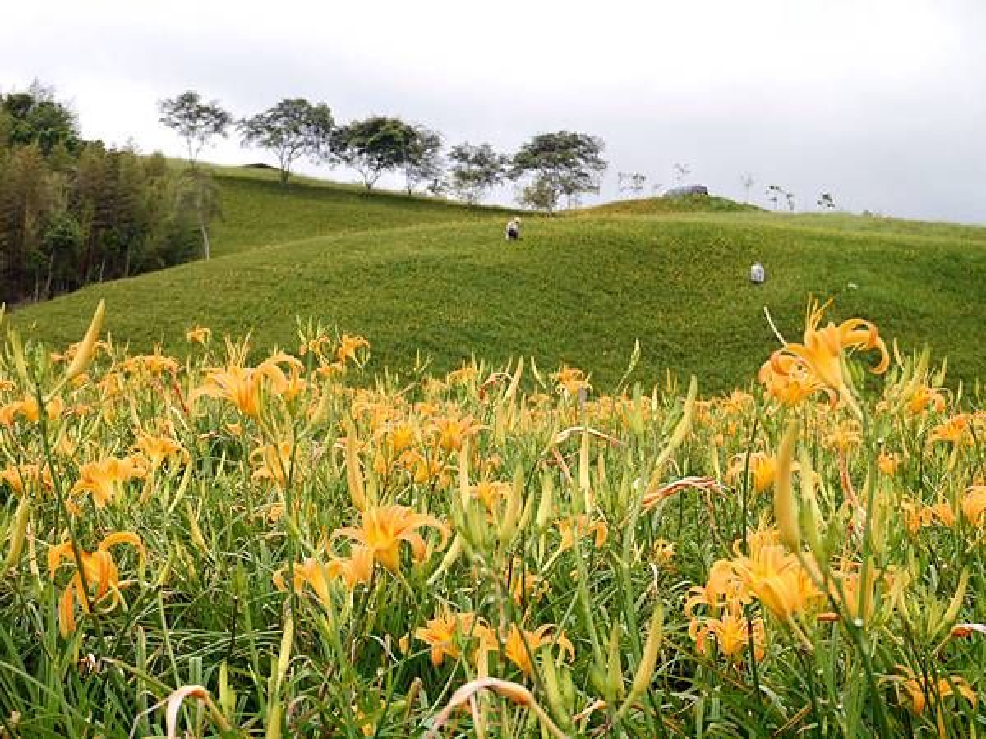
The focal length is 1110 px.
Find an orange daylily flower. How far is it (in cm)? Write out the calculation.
Position in the image: (827, 352)
Edges: (769, 370), (881, 339)
Size in the image = √((881 - 769)² + (370 - 339)²) = 116 px
True size ≈ 9.6 cm
Distance from the camera = focal length · true size / size in the image = 1110 · 9.6 / 116 = 91.9 cm
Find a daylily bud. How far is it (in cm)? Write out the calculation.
Position in the image: (786, 491)
Edges: (787, 424), (787, 547)
Size in the image = 547 - 424 = 123 px
True size ≈ 9.9 cm
Distance from the camera = focal length · true size / size in the image = 1110 · 9.9 / 123 = 89.3 cm
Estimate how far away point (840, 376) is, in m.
0.912
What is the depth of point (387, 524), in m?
0.914
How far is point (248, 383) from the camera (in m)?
0.926
